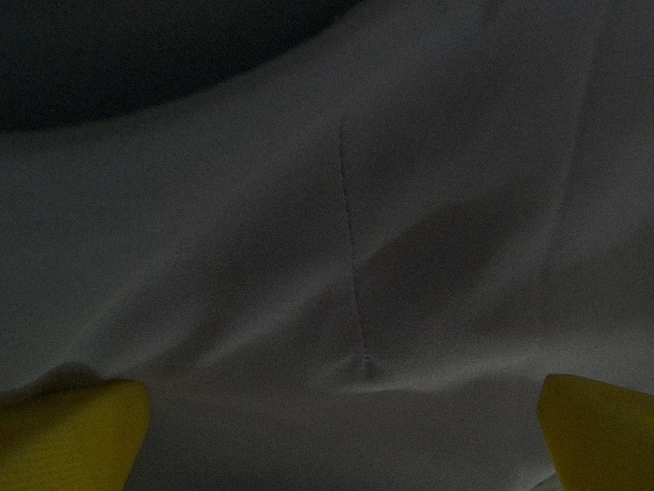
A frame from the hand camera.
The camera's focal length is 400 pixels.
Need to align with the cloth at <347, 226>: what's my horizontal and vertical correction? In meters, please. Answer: right by 0.002 m, then up by 0.032 m
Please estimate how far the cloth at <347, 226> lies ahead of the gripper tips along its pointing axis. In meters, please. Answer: 0.025 m
